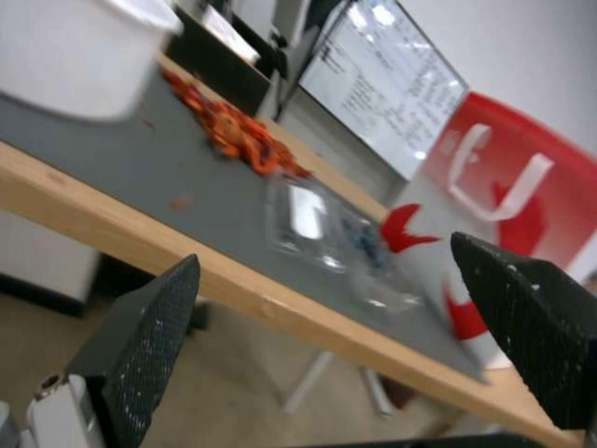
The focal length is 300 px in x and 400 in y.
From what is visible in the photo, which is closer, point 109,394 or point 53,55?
point 109,394

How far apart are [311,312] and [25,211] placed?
8.82 inches

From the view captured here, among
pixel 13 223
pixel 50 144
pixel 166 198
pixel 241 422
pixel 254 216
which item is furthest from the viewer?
pixel 241 422

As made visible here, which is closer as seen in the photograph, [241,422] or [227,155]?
[227,155]

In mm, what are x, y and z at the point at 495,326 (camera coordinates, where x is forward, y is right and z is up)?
(93, 61, -23)

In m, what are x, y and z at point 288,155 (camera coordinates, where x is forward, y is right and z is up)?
(0.550, -0.017, 0.096)

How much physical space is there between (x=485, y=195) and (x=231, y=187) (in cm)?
42.0

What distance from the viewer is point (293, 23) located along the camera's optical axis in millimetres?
1275

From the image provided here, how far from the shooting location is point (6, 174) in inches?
7.32

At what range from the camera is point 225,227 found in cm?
29.7

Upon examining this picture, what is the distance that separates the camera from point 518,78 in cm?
314.6

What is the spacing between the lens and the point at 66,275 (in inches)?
36.93

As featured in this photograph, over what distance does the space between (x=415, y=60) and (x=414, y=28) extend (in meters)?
0.205

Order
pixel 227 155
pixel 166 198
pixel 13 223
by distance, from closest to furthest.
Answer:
pixel 166 198, pixel 227 155, pixel 13 223

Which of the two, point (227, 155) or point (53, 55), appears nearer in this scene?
point (53, 55)

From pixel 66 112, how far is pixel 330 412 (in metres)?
1.434

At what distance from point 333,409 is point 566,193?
1262 millimetres

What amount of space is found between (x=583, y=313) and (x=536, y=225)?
50.0cm

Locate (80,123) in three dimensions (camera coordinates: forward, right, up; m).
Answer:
(0.263, -0.192, 0.068)

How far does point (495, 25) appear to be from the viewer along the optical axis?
2883mm

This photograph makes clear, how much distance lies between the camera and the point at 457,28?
2.813 m

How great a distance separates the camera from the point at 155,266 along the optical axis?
9.04 inches

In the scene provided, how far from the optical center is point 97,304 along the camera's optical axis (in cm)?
107.0
